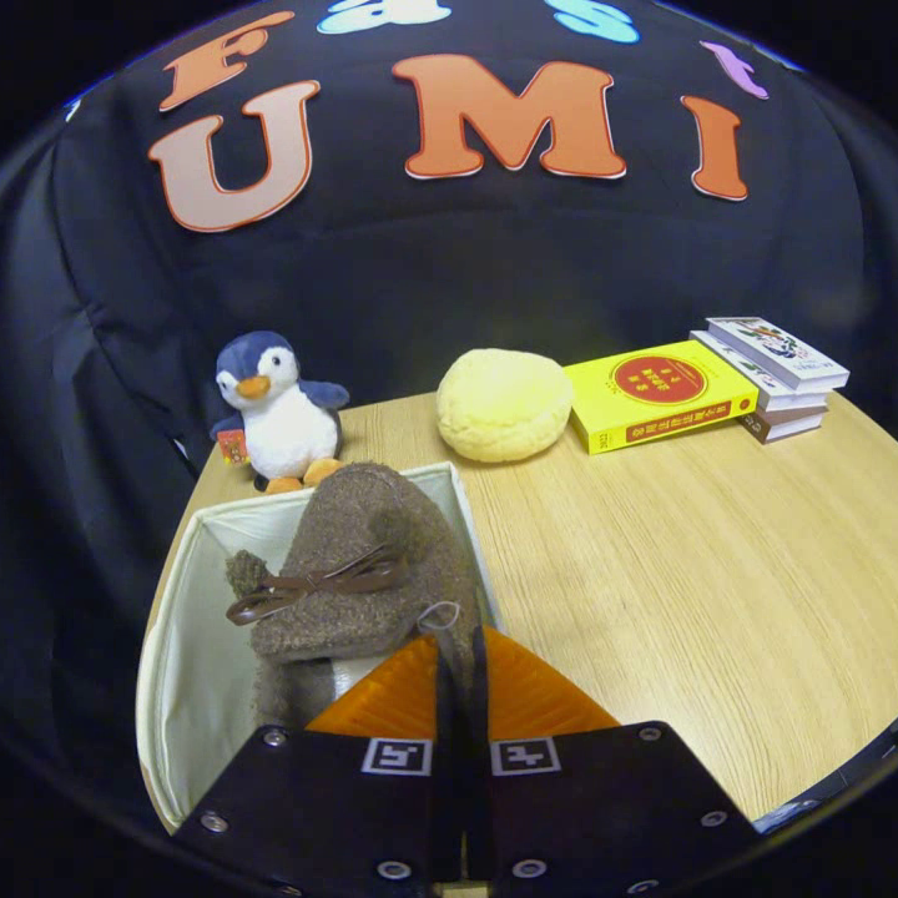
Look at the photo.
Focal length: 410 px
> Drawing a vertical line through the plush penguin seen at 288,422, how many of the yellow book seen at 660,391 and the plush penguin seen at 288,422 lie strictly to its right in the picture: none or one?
one
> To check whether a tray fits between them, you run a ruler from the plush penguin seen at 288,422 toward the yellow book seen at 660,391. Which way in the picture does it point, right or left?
right
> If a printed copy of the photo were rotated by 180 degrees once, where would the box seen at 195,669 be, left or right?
right
